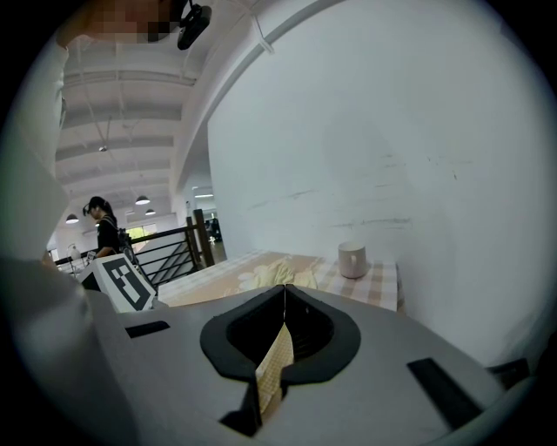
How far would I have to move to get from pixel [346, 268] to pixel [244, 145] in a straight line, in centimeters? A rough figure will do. approx 87 cm
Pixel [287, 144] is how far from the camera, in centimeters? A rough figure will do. Approximately 55 cm.
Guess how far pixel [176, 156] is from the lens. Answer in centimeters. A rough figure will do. Its depth is about 261 cm.
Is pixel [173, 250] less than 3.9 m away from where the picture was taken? yes
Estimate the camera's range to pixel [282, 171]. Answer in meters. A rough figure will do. That's 0.61 m.
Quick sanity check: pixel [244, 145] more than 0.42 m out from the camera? yes
